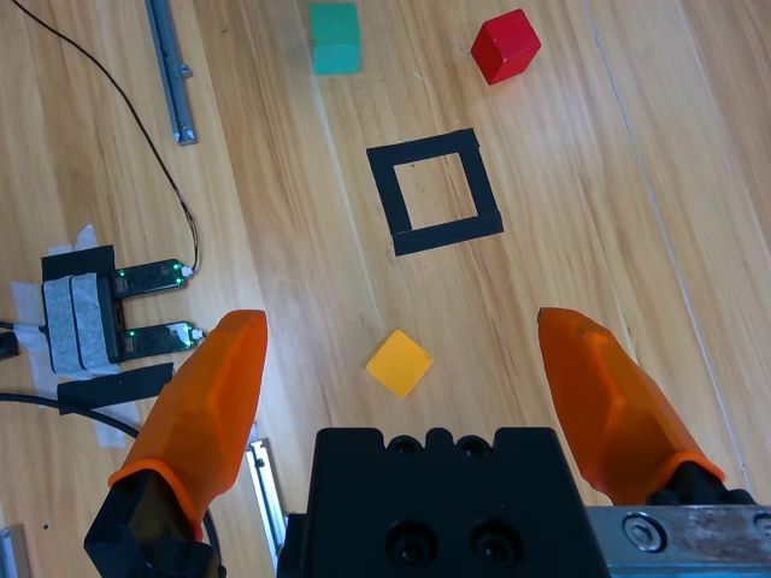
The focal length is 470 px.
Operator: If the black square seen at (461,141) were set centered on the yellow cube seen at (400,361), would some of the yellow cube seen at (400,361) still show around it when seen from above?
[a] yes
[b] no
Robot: b
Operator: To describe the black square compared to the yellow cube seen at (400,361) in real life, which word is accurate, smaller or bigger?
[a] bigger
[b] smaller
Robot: a
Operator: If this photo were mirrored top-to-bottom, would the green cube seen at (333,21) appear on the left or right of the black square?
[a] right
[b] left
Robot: b
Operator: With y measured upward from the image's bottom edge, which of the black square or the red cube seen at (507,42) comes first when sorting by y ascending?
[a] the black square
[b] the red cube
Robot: a
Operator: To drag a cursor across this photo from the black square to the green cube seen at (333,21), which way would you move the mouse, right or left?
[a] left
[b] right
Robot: a
